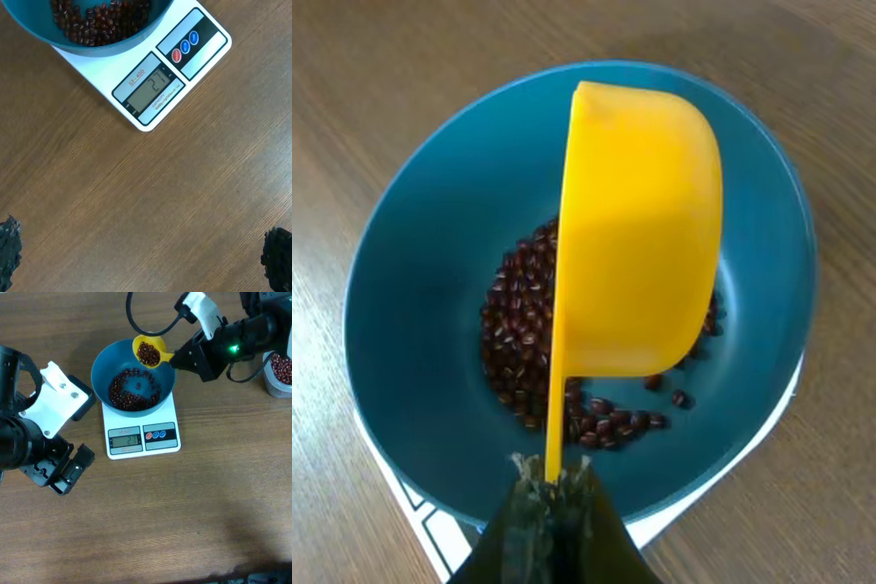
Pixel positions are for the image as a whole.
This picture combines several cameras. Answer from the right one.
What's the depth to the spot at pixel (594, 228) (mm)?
98 mm
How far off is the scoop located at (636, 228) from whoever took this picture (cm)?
9.9 cm
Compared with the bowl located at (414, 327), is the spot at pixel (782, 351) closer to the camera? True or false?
True
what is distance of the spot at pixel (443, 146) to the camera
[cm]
21.8 cm
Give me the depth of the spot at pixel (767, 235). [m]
0.181 m
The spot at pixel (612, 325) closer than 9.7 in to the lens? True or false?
True
